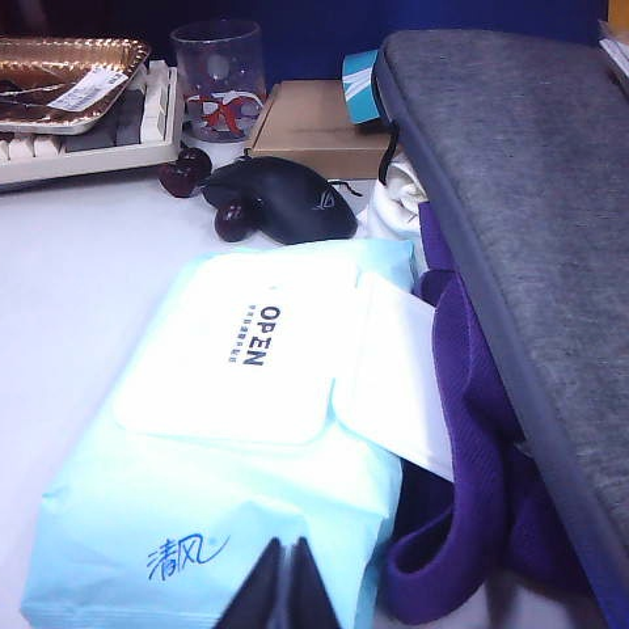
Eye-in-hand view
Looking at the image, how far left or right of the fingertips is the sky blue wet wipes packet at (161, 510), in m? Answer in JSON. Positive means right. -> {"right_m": -0.048}
